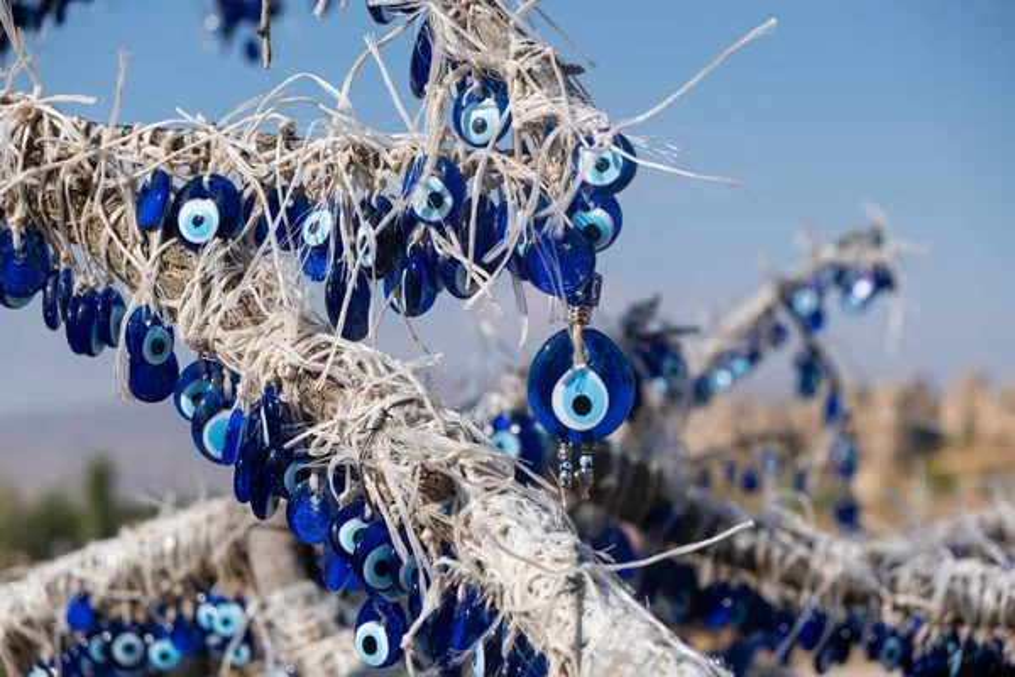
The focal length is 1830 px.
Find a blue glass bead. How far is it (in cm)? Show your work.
Location: (581, 388)
Edges: (560, 330), (601, 439)
Span in the image = sqrt((601 - 560)^2 + (439 - 330)^2) = 116 px
Actual span ≈ 7.0 cm
Distance from the camera = focal length * actual span / span in the image = 1830 * 7.0 / 116 = 110.4 cm
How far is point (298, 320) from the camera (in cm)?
117.6
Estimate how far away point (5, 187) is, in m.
1.248
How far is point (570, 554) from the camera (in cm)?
103.0
